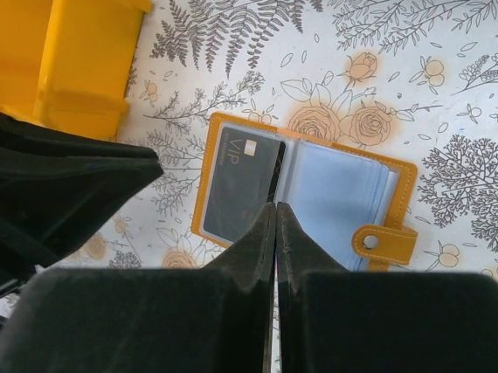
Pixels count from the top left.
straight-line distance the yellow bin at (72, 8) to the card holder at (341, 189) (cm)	22
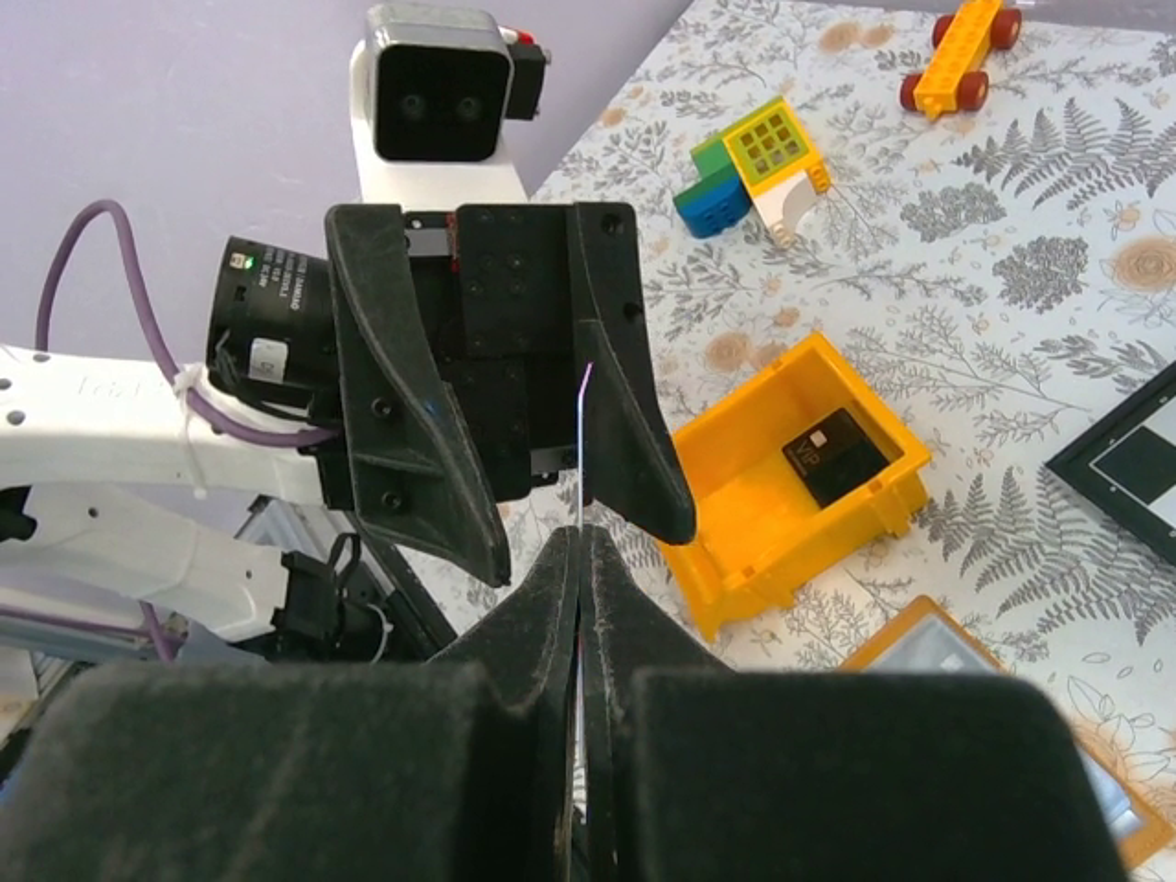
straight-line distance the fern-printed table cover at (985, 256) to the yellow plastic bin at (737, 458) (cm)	23
